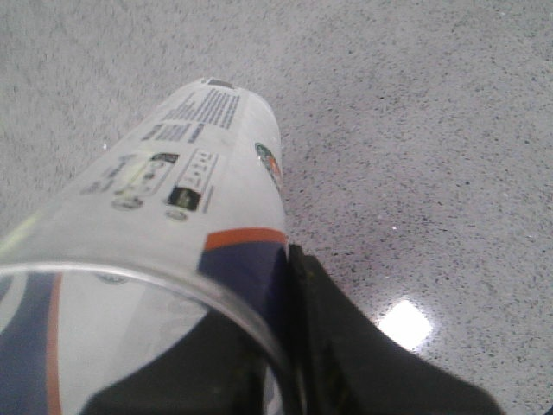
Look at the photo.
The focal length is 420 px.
Along the camera's viewing axis, point (378, 44) is 0.37 m out.
Looking through the camera, point (72, 201) is about 0.10 m away.
Measured point to point, point (137, 209) and point (422, 174) are 0.29 m apart.
The camera is separated from point (137, 209) by 0.10 m.
